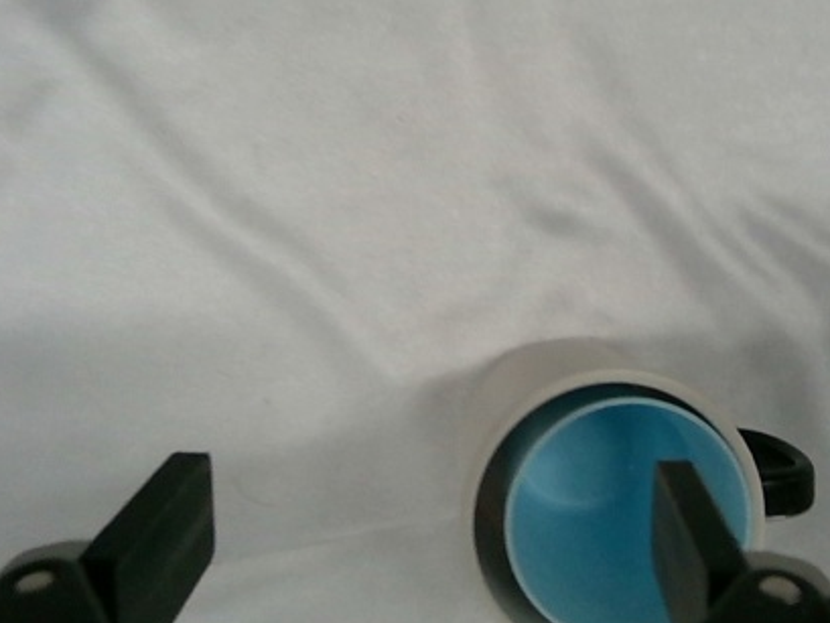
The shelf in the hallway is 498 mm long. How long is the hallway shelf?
The hallway shelf is 498 mm long.
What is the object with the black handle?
It is a mug.
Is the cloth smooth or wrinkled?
The cloth is wrinkled.
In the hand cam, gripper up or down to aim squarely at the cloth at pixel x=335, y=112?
Up.
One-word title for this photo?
Nested
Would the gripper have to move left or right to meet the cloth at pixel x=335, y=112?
Left.
